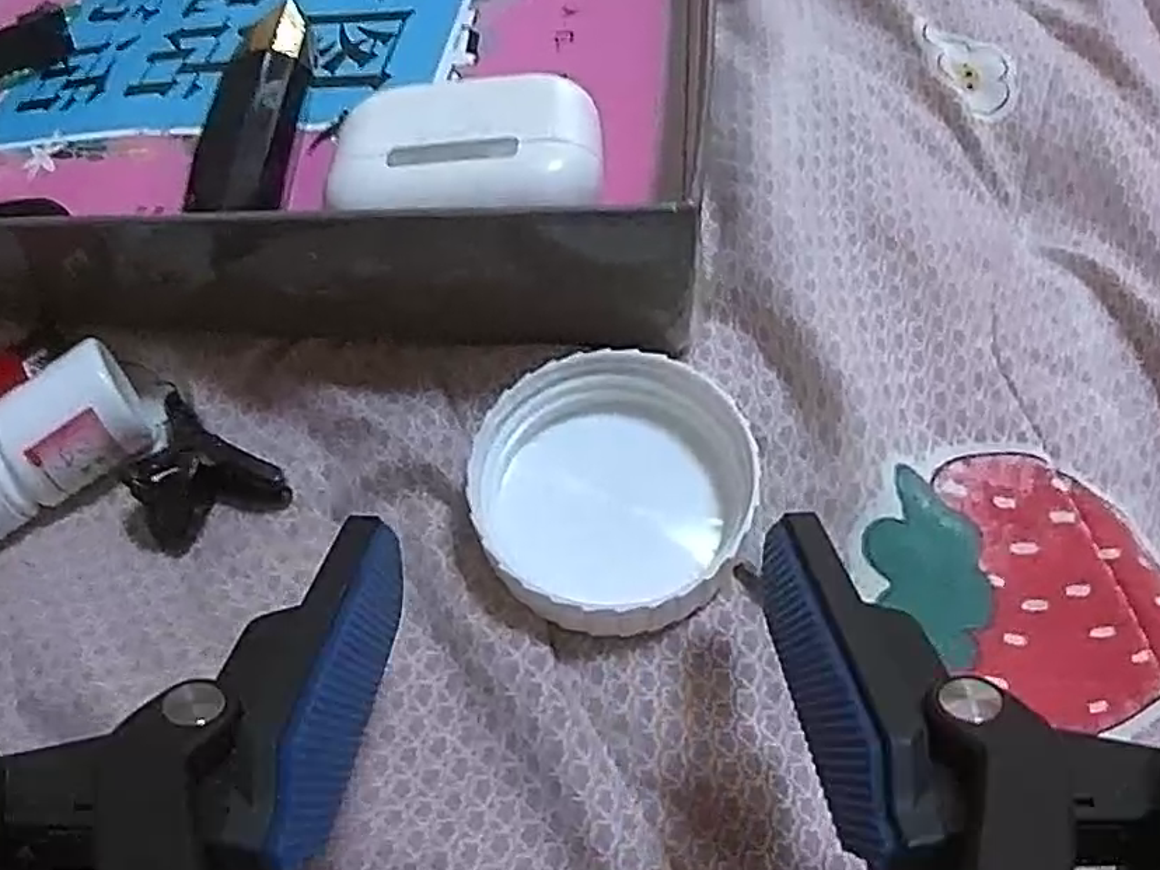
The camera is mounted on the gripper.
Quick one: is the white lid @ <615, 468> under 10 centimeters wide? (yes/no)
=> Yes.
Is the white lid @ <615, 468> nearer to the camera than the bedspread @ <1059, 247>, or the other way round? Reply in plain English.
=> That's the white lid.
Q: distance between the bedspread @ <1059, 247> and the white lid @ <615, 468>? In cm, please. Reply in plain English.
=> About 12.6 centimeters apart.
